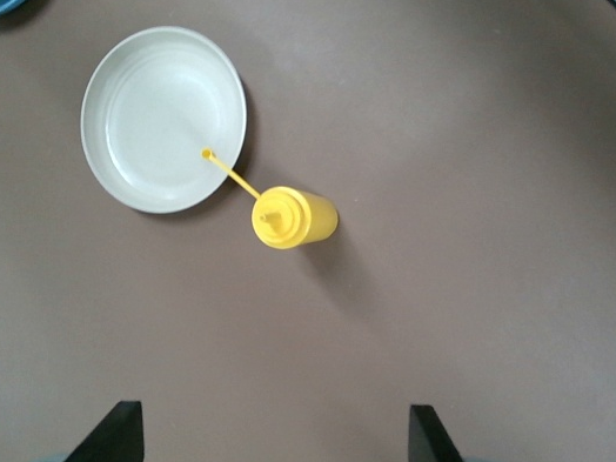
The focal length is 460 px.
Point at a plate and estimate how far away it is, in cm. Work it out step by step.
Position in the image: (163, 94)
Endpoints: (163, 27), (163, 212)
Size in pixels = 212 − 27 = 185 px
Physical size ≈ 19.9 cm
Depth = focal length × physical size ÷ size in pixels = 460 × 19.9 ÷ 185 = 49.5 cm
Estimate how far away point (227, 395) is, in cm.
51.2
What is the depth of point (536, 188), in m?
0.435
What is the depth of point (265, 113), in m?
0.491
